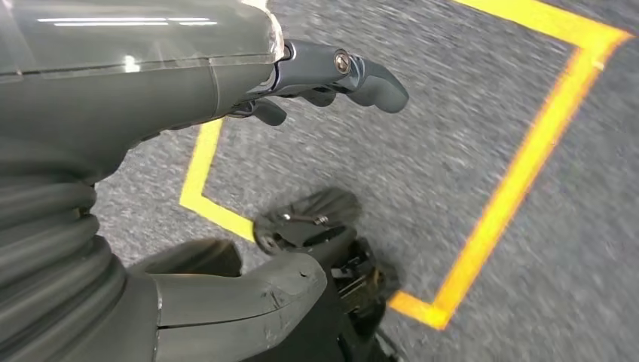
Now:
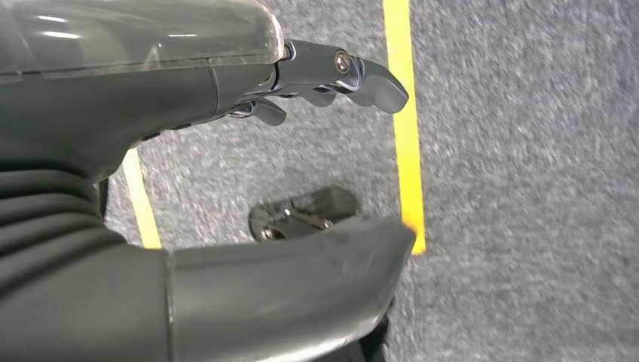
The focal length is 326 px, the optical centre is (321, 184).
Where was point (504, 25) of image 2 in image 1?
out of view
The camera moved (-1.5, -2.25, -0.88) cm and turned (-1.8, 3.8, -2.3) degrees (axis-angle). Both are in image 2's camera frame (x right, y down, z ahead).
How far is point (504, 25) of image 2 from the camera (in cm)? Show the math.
In image 1: out of view, so can't triangulate
Estimated depth ~ 28.3 cm
